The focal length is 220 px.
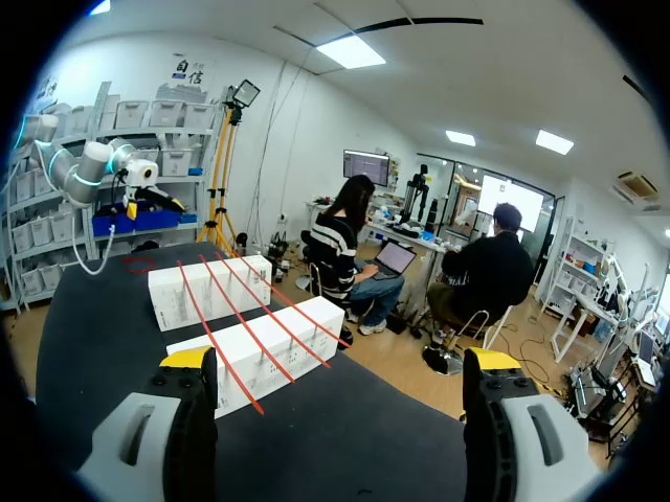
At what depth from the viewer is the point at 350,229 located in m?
1.110

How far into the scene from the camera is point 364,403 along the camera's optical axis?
0.302 metres

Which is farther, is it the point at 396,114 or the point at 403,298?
the point at 396,114

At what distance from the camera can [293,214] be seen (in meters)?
3.179

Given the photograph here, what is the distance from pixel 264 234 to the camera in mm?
2911

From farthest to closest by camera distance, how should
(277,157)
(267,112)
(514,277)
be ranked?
(277,157) → (267,112) → (514,277)

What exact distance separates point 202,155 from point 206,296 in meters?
2.094

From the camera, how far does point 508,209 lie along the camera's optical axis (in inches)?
43.20

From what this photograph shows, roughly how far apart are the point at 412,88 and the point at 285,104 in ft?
5.843

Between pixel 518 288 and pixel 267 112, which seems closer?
pixel 518 288

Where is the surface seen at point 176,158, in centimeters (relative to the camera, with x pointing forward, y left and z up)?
(127.9, 131.9, 78.5)

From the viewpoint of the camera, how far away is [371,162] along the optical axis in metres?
2.316

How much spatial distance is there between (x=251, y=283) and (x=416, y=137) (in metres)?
5.666

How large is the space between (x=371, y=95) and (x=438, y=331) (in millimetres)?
3581

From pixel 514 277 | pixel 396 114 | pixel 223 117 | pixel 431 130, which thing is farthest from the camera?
pixel 431 130

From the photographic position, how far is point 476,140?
3399 millimetres

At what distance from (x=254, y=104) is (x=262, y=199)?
4.138 ft

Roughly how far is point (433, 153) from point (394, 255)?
16.588ft

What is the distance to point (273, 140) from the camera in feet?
8.088

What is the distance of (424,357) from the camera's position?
1466 mm

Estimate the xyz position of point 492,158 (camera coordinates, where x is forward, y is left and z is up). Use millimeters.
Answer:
(3934, -3593, 2311)

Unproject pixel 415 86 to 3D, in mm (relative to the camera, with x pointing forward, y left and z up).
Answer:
(2244, -1024, 2339)

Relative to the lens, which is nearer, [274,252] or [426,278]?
[426,278]
